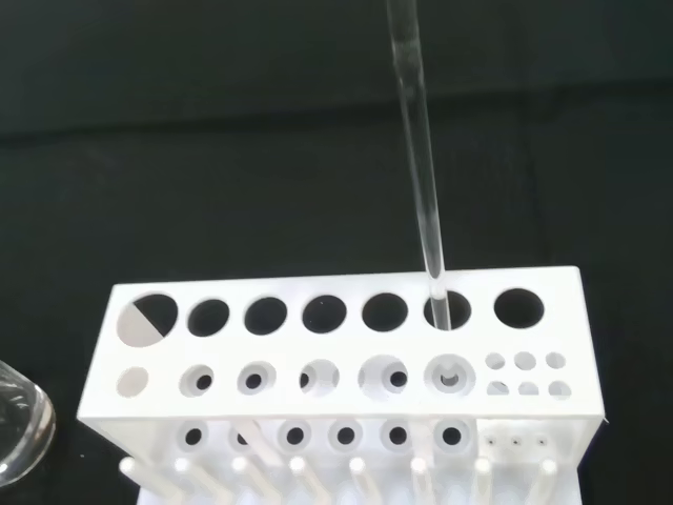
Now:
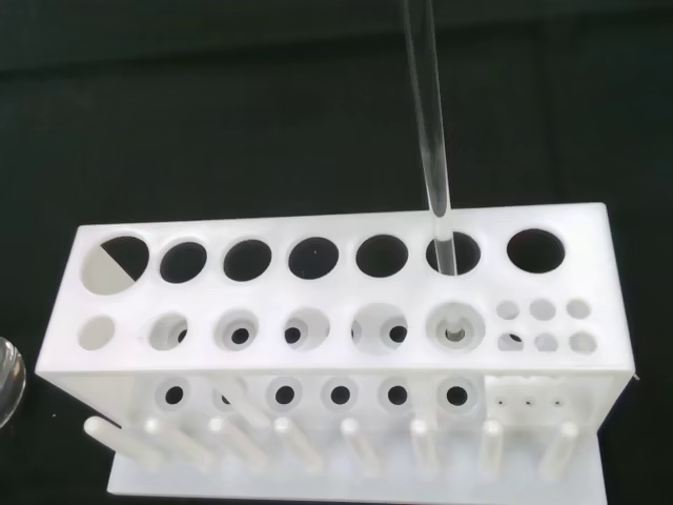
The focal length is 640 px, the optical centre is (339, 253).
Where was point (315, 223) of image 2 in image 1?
[326, 283]
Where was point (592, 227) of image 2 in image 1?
[567, 288]
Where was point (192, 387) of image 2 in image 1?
[210, 429]
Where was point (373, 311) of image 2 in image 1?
[376, 360]
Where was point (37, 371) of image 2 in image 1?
[78, 417]
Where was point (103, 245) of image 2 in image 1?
[135, 303]
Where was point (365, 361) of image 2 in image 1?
[371, 406]
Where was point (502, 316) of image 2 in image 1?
[490, 366]
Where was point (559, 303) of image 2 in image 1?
[539, 355]
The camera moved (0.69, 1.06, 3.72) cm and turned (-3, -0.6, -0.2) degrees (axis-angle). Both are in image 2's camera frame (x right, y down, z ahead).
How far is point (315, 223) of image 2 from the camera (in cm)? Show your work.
Match in image 1: (326, 283)
Lens distortion: small
Without the rotation = (326, 283) rotated by (3, 0.6, 0.2) degrees = (333, 249)
Disparity in y = 249 − 223 = 26 px
Pixels from centre = 249 − 253 = -4 px
Depth = (focal length × move down − pixels from centre × move ahead) ÷ disparity = (640 × 1.06 − (-4) × 3.72) ÷ 26 = (678.4 − (-14.88)) ÷ 26 = 693.28 ÷ 26 = 26.7 cm
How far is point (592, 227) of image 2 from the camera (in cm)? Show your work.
Match in image 1: (567, 288)
Lens distortion: small
Without the rotation = (567, 288) rotated by (3, 0.6, 0.2) degrees = (574, 255)
Disparity in y = 255 − 227 = 28 px
Pixels from centre = 255 − 253 = 2 px
Depth = (focal length × move down − pixels from centre × move ahead) ÷ disparity = (640 × 1.06 − 2 × 3.72) ÷ 28 = (678.4 − 7.44) ÷ 28 = 670.96 ÷ 28 = 24.0 cm
